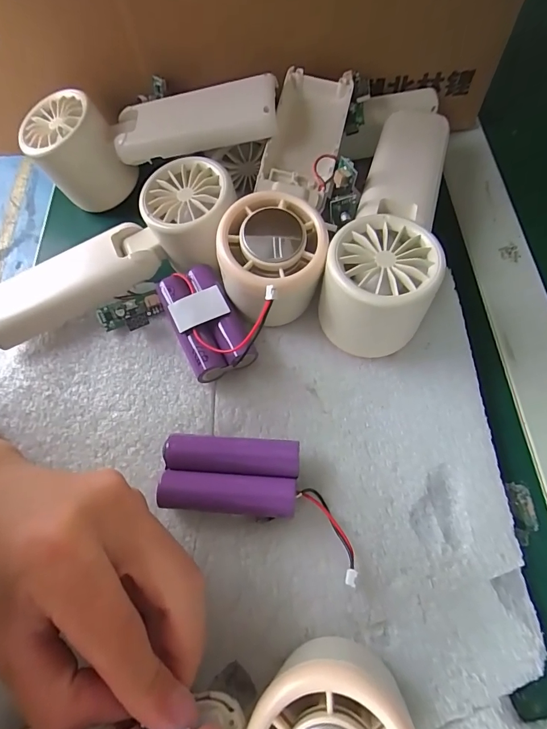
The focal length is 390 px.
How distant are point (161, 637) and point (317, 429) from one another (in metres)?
0.115

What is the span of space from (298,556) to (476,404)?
0.122m

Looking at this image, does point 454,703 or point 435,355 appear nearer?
point 454,703

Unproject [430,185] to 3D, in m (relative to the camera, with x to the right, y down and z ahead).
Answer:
(0.091, -0.103, 0.228)

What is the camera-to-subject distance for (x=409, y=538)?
7.46 inches

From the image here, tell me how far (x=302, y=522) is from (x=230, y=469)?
0.045m

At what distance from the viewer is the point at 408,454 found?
8.07 inches

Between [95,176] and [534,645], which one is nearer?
[534,645]

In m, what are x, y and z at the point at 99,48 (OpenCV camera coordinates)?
(-0.110, -0.201, 0.251)

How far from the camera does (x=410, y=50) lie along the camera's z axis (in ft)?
0.861

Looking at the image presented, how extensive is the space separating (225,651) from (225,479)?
73 mm

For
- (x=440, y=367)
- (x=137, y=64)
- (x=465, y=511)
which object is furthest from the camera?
(x=137, y=64)

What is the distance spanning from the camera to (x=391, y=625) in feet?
0.576

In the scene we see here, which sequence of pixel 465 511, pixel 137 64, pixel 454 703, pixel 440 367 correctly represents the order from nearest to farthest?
pixel 454 703 → pixel 465 511 → pixel 440 367 → pixel 137 64

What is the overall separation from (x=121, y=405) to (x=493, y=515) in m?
0.200

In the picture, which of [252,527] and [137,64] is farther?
[137,64]

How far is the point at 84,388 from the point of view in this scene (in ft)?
0.747

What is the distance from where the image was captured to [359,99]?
9.82 inches

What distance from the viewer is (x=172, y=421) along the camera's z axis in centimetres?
21.6

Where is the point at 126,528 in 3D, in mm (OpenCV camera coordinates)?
(-52, 59, 141)

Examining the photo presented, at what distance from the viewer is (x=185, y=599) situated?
145mm

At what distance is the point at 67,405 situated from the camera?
223 millimetres

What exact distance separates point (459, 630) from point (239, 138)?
0.278 metres
